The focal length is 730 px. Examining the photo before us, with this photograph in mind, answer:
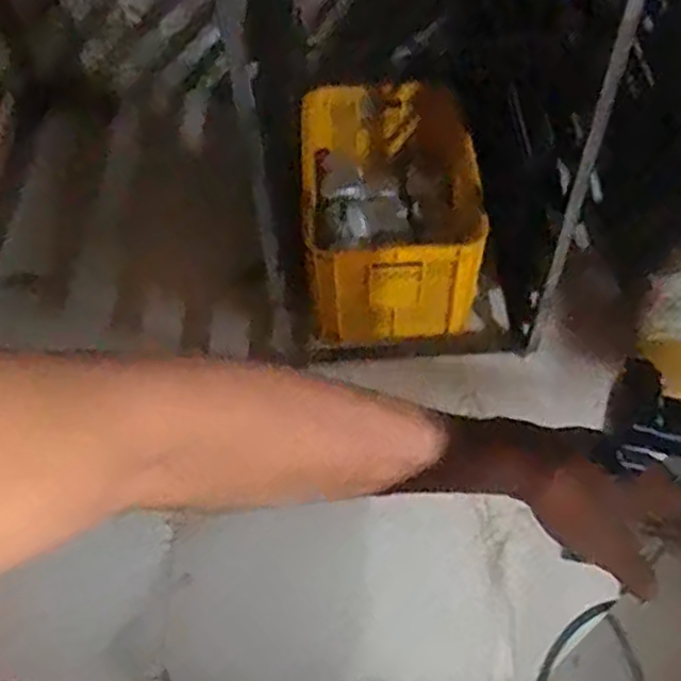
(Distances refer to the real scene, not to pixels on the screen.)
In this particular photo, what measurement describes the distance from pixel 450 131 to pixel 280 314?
0.543 m

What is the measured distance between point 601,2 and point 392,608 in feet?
3.811

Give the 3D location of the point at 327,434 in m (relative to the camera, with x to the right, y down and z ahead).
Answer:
(-0.006, 0.046, 0.355)

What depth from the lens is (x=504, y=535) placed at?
1.288 m

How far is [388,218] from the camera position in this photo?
1561mm

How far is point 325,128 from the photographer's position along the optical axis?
1.611 metres

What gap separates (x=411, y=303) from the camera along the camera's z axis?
145.6 centimetres

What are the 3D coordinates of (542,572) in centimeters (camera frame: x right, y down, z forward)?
(33.9, 39.1, 121.7)

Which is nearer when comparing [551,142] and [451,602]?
[451,602]

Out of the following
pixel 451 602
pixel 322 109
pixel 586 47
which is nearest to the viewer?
pixel 451 602

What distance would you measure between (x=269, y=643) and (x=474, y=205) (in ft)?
3.113

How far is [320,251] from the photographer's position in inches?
55.96

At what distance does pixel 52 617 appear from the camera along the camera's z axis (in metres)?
1.237

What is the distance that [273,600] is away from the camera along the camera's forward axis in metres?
1.303

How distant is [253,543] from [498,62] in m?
1.055

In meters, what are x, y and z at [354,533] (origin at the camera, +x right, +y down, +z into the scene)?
(0.027, 0.358, 1.345)

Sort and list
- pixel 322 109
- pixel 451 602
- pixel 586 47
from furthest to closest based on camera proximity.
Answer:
pixel 322 109 > pixel 586 47 > pixel 451 602

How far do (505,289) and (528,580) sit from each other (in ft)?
2.028

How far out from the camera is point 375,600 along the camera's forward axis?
50.70 inches

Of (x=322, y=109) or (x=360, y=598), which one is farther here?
(x=322, y=109)

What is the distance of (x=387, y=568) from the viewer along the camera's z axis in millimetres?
1313

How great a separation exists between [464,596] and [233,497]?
39.90 inches

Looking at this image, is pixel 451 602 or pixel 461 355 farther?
pixel 461 355
